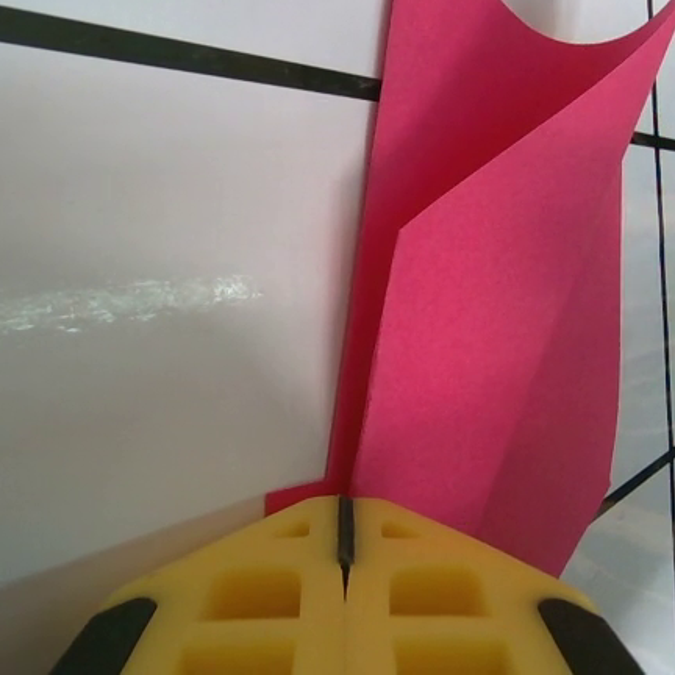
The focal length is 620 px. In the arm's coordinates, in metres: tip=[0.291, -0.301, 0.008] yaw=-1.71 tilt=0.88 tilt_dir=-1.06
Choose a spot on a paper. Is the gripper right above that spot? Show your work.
Paper: at (477, 413)
Spot straight below the gripper: (323, 520)
Offset right in the picture ≈ 0.031 m
Offset up in the picture ≈ 0.014 m
Picture right, in the arm's axes = (cos(yaw), sin(yaw)) = (cos(-1.71), sin(-1.71)) = (-0.139, -0.990)
Picture up, in the arm's axes = (-sin(yaw), cos(yaw)) = (0.990, -0.139)
Move = offset right × picture right + offset up × picture up = 0.031 × (-0.139, -0.990) + 0.014 × (0.990, -0.139) = (0.010, -0.033) m
Target = tip + move = (0.291, -0.301) + (0.010, -0.033) = (0.301, -0.334) m
Distance to move = √(0.010² + (-0.033)²) = 0.034 m
Lined up (within 0.02 m)? 0.034 ≥ 0.02, so no
